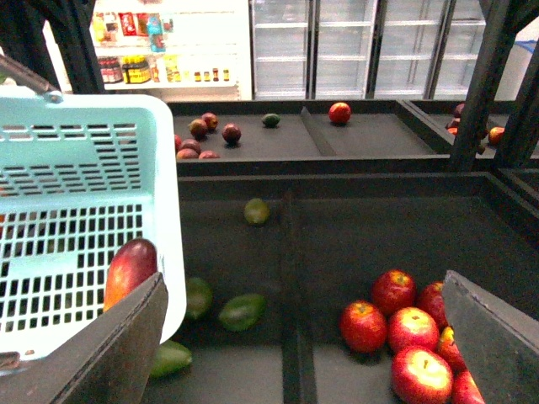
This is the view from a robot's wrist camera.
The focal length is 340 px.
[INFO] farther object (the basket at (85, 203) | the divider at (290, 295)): The divider.
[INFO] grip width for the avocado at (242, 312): 5.8 cm.
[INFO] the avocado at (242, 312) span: 8.5 cm.
